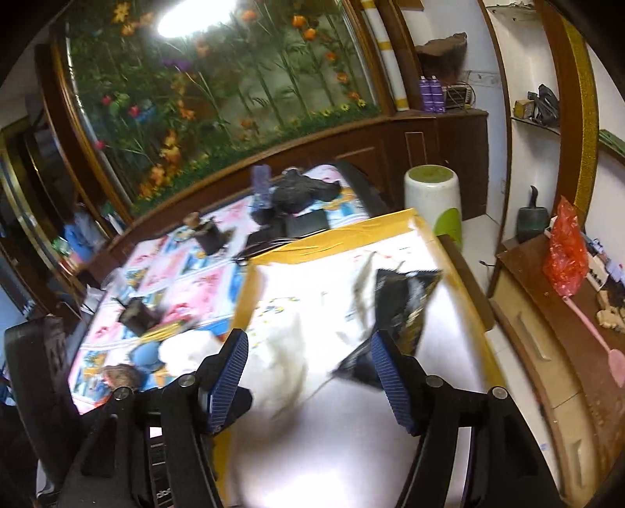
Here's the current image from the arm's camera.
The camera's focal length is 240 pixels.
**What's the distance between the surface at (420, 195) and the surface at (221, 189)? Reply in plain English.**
A straight line from the surface at (420, 195) to the surface at (221, 189) would be 1071mm long.

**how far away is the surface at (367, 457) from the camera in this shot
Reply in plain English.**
Relative to the camera, the surface at (367, 457) sits at a depth of 143mm.

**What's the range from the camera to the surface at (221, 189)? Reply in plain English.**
In camera coordinates, the surface at (221, 189) has a depth of 1279mm.

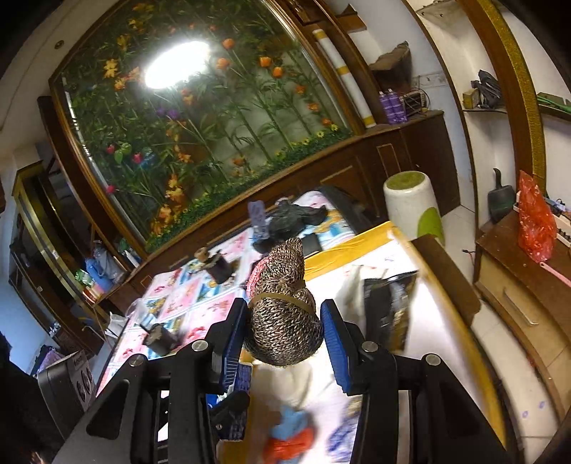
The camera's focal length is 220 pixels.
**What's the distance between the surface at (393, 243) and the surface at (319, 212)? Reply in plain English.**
A straight line from the surface at (393, 243) to the surface at (319, 212) would be 232mm long.

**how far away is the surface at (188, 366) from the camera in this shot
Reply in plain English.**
Relative to the camera, the surface at (188, 366) sits at a depth of 66mm.

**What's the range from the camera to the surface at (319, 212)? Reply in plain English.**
In camera coordinates, the surface at (319, 212) has a depth of 499mm.

